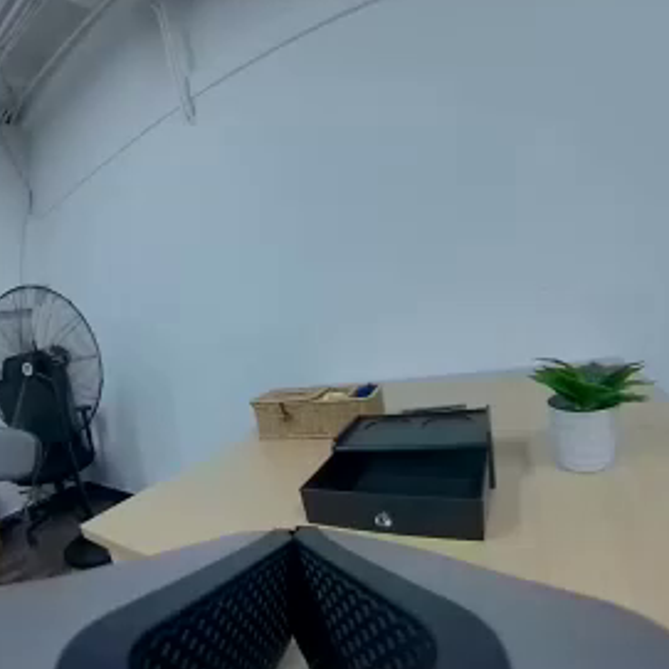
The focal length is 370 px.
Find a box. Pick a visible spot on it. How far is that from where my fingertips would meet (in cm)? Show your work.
Where the fingertips would meet: at (278, 530), depth: about 10.7 cm
Box: at (324, 408), depth: about 81.3 cm
Ahead = object depth - fingertip depth = 81.3 - 10.7 = 70.6 cm
Right of the fingertips: about 5.9 cm
Down from the fingertips: about 6.5 cm
Straight-line distance = sqrt(ahead^2 + right^2 + down^2) = sqrt(70.6^2 + 5.9^2 + 6.5^2) = 71.1 cm
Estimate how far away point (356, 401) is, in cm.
77.7
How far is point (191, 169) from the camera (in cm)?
153.9
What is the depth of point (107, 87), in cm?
173.1
